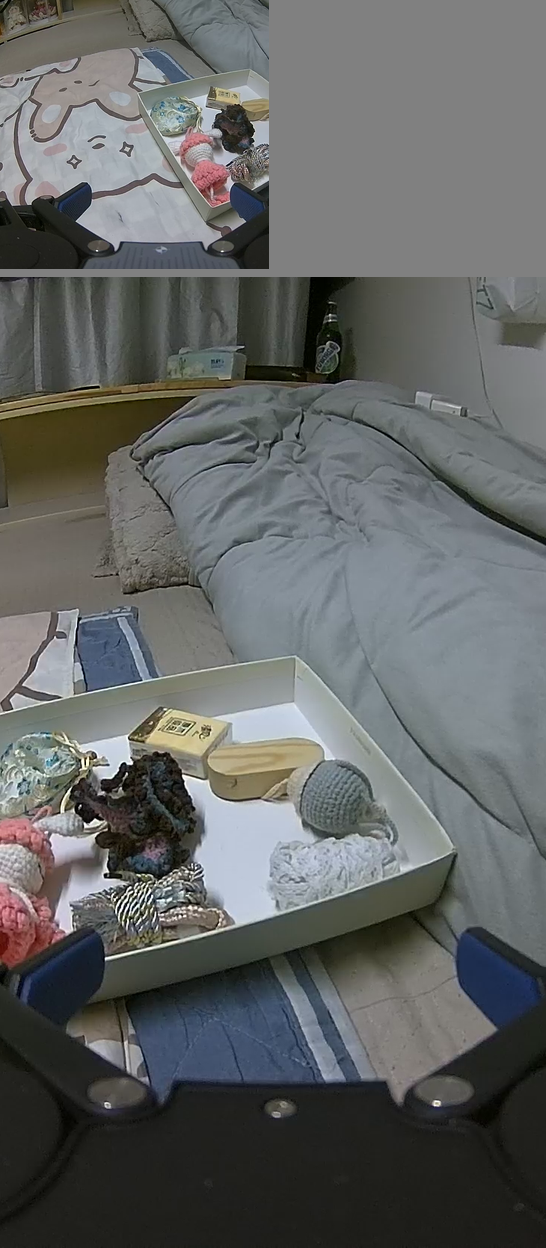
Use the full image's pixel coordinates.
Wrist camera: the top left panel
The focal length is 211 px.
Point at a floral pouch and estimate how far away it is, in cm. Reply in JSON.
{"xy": [173, 117], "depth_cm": 38.6}
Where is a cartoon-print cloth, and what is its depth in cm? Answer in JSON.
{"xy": [49, 127], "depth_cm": 39.9}
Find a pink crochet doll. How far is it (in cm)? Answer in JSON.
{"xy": [202, 155], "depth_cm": 30.8}
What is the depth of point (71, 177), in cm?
32.2
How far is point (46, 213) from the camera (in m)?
0.074
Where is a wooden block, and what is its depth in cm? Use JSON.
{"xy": [257, 107], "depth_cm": 41.5}
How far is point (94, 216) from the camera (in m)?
0.276
